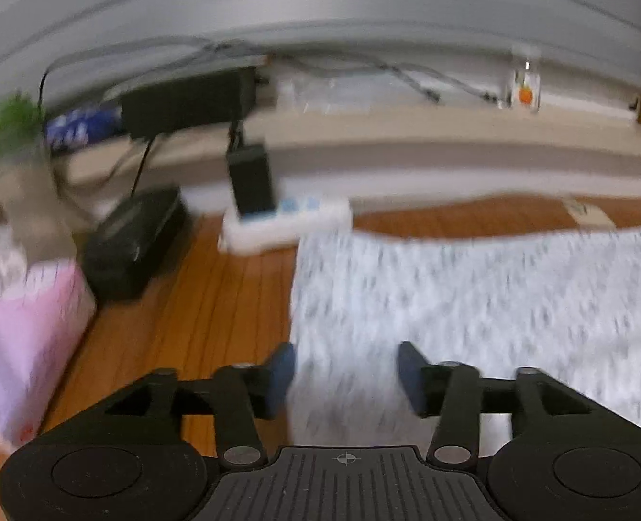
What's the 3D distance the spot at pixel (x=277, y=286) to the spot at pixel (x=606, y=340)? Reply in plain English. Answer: The spot at pixel (x=606, y=340) lies at a distance from the spot at pixel (x=277, y=286) of about 28.0 centimeters.
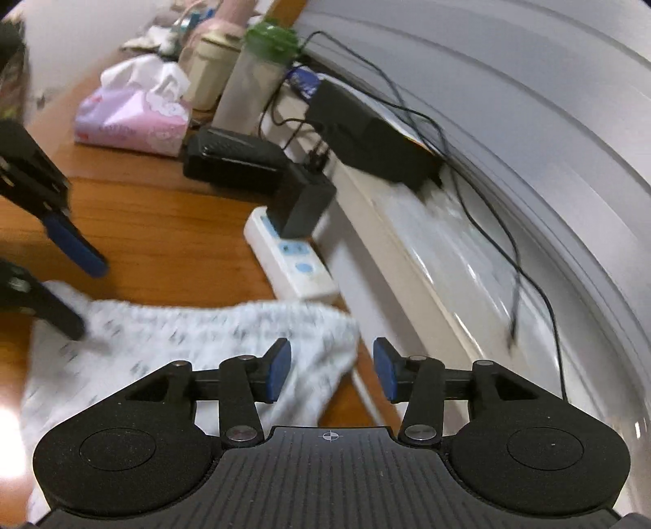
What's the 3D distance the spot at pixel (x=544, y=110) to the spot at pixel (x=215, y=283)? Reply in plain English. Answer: The spot at pixel (x=215, y=283) lies at a distance from the spot at pixel (x=544, y=110) of about 34.8 centimeters.
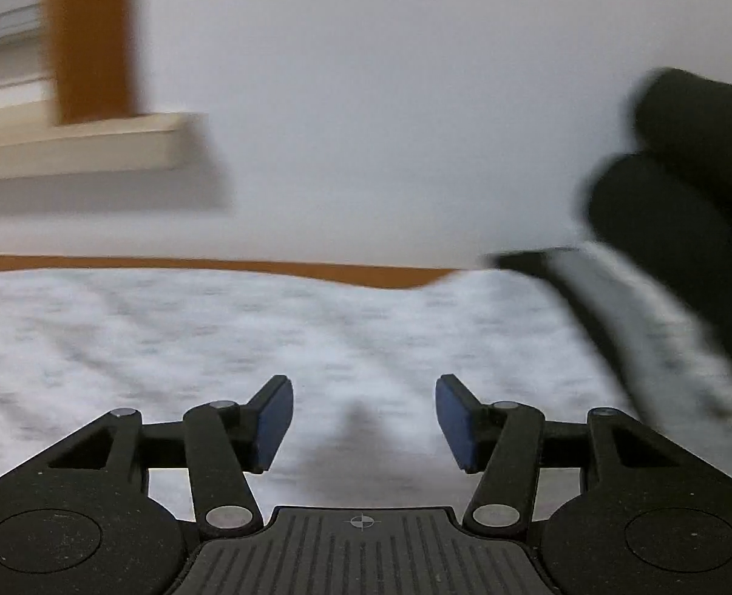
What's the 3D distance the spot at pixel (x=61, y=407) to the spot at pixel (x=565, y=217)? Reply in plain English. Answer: The spot at pixel (x=565, y=217) lies at a distance from the spot at pixel (x=61, y=407) of about 36.1 centimeters.
